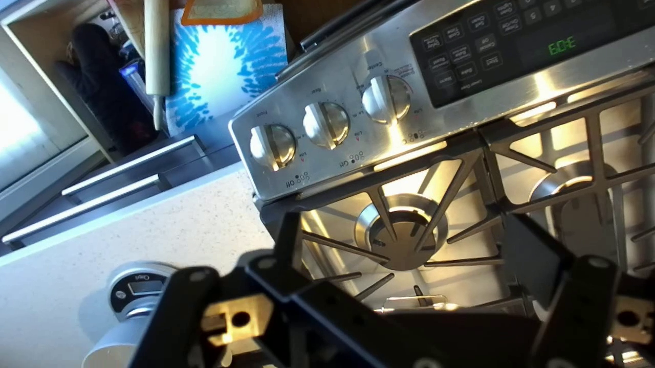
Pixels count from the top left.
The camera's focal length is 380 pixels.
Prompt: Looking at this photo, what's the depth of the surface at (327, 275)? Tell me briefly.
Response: In this image, the depth of the surface at (327, 275) is roughly 56.6cm.

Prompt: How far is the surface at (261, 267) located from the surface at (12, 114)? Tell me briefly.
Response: A straight line from the surface at (261, 267) to the surface at (12, 114) would be 98.8cm long.

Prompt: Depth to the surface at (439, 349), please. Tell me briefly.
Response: The surface at (439, 349) is at a depth of 8.2cm.

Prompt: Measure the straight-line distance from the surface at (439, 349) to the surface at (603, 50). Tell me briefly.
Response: The surface at (439, 349) and the surface at (603, 50) are 42.0cm apart.

